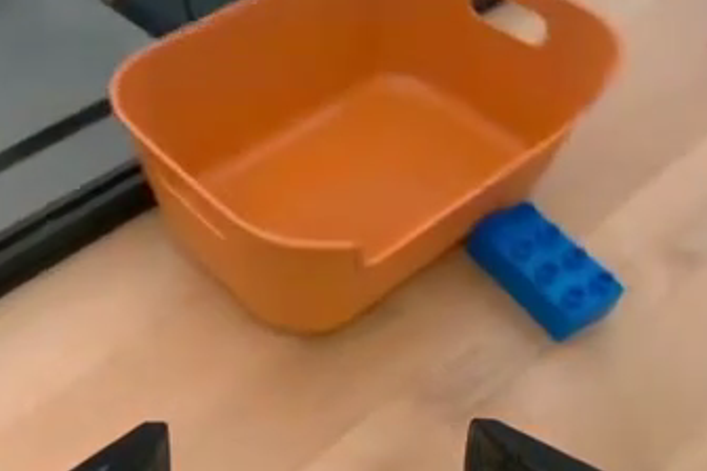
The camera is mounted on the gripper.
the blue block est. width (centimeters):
3.6
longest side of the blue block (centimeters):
6.7
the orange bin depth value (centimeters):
38.7
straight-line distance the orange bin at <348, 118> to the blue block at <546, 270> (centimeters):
14.9
